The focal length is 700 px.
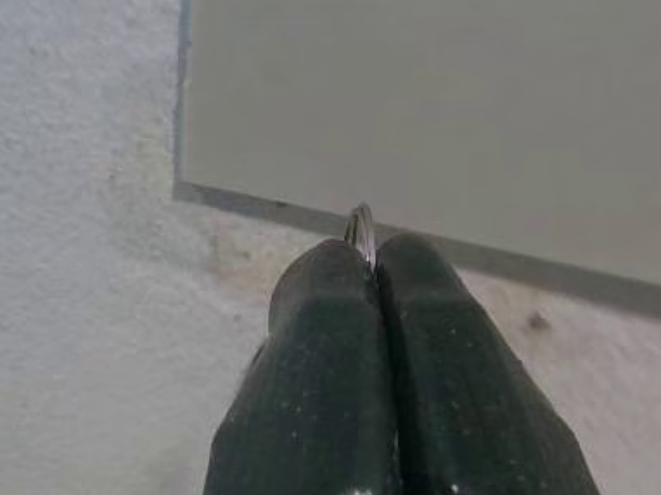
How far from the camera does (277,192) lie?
15.9cm

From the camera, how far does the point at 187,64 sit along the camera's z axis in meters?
0.15

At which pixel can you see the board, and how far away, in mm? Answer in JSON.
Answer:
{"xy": [528, 30], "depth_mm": 127}

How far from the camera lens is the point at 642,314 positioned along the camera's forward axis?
0.15 metres

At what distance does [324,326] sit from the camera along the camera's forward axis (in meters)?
0.07

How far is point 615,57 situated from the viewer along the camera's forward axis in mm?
125

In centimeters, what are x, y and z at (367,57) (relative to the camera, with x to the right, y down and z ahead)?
(0.7, -3.8, 13.8)

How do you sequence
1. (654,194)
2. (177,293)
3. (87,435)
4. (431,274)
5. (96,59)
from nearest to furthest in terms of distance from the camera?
(431,274), (654,194), (96,59), (177,293), (87,435)

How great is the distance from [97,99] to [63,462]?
0.418 ft

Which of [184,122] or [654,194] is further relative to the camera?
[184,122]

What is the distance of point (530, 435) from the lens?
63 millimetres

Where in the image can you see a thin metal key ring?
(359,225)

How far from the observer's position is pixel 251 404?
6.6 centimetres

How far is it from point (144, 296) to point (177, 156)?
0.143 feet

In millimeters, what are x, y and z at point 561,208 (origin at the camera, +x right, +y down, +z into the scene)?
(46, -8, 141)

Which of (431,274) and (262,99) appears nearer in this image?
(431,274)

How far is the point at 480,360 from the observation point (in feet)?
0.23

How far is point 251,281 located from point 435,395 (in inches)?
4.42

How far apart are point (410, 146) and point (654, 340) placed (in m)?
0.07
